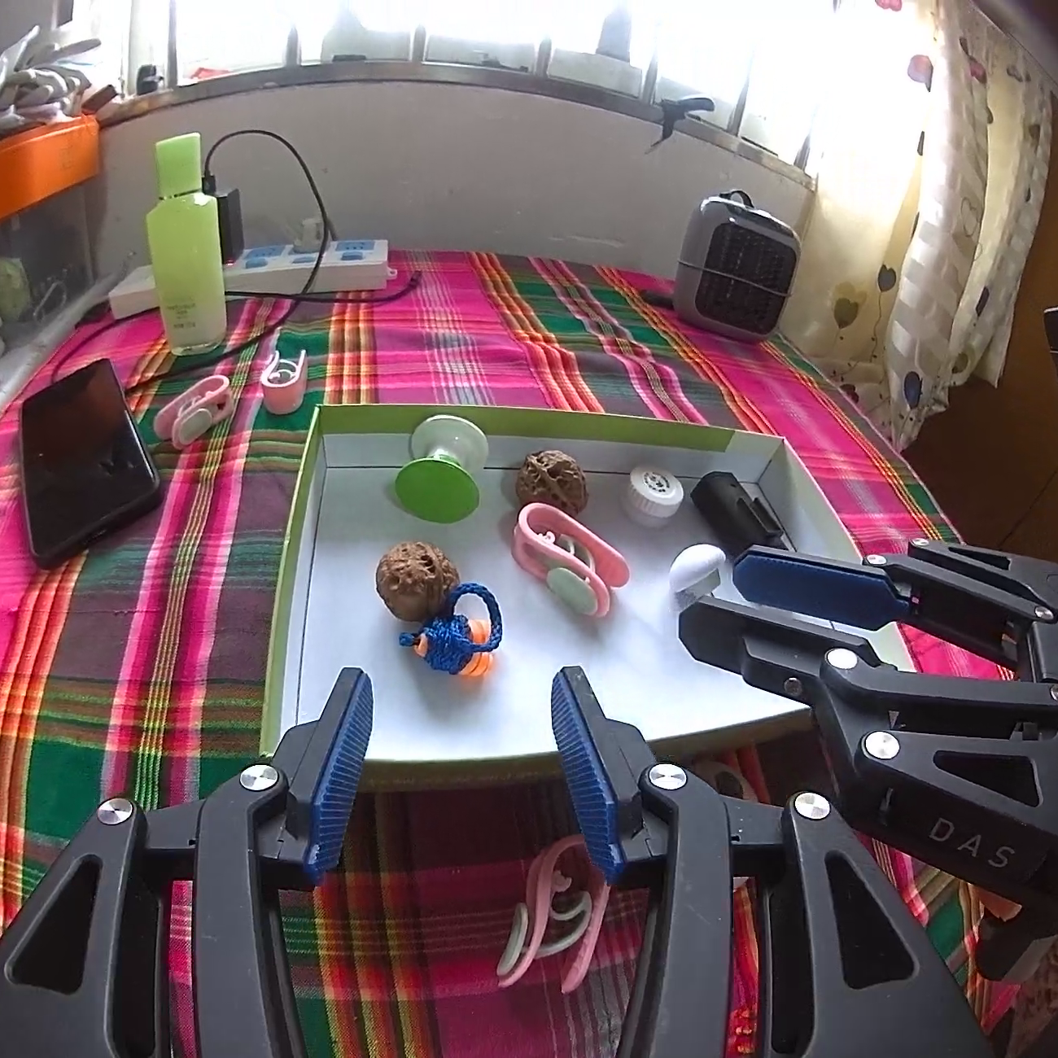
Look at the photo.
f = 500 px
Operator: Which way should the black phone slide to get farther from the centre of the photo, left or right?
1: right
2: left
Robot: 2
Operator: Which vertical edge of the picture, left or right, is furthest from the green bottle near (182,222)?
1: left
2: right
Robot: 2
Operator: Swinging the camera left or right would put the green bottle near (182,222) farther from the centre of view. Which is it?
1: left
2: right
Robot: 2
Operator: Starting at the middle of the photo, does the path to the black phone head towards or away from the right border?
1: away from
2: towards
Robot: 1
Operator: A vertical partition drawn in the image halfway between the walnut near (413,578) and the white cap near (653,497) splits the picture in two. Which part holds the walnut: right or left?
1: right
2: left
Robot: 2
